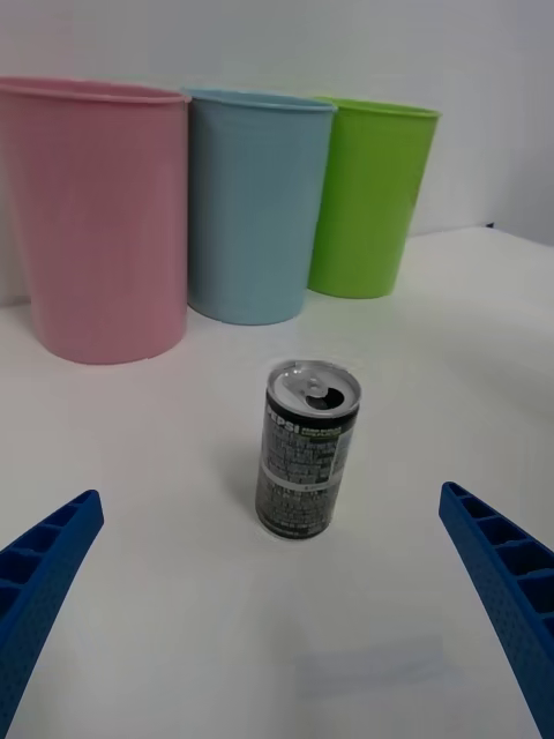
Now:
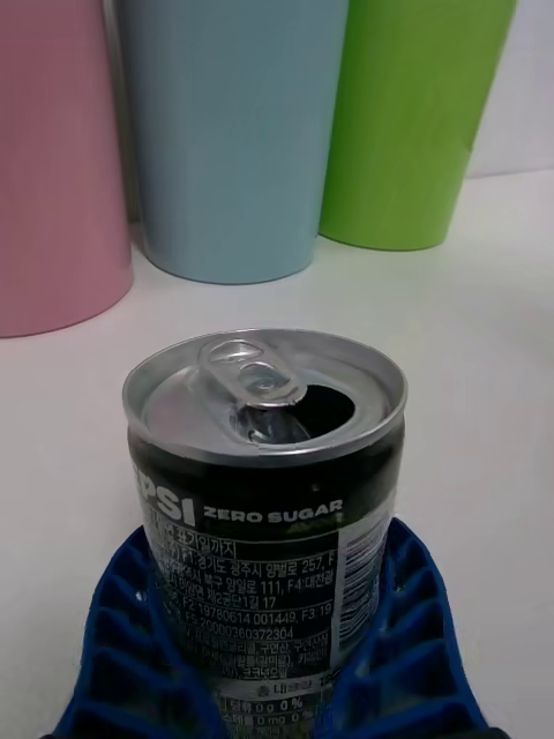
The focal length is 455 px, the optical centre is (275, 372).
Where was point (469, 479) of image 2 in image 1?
[406, 434]
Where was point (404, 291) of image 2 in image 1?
[367, 327]
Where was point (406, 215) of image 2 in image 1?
[366, 274]
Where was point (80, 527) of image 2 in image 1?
[205, 460]
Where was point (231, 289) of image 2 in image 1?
[253, 328]
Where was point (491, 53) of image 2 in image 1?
[416, 176]
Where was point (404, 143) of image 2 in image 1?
[363, 229]
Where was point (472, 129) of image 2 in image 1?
[407, 219]
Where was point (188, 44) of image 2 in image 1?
[236, 185]
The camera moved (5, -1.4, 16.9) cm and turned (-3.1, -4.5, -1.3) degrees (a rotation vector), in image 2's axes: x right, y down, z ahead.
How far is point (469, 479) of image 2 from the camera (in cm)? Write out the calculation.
In image 1: (406, 434)
Lens distortion: small
Without the rotation = (406, 434) rotated by (3.1, 4.5, 1.3) degrees = (444, 414)
Parallax in y = 414 - 479 = -65 px
Pixels from centre = 414 - 372 = 42 px
Depth = (focal length * move down - pixels from centre * move ahead) / parallax = (455 * (-1.4) - 42 * 16.9) / (-65) = (-637 - 709.8) / (-65) = -1346.8 / (-65) = 20.7 cm
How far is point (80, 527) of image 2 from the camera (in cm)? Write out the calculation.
In image 1: (205, 460)
Lens distortion: small
Without the rotation = (205, 460) rotated by (3.1, 4.5, 1.3) degrees = (240, 433)
Parallax in x = 240 - 80 = 160 px
Pixels from centre = 240 - 275 = -35 px
Depth = (focal length * move right - pixels from centre * move ahead) / parallax = (455 * 5 - (-35) * 16.9) / 160 = (2275 - (-591.5)) / 160 = 2866.5 / 160 = 17.9 cm
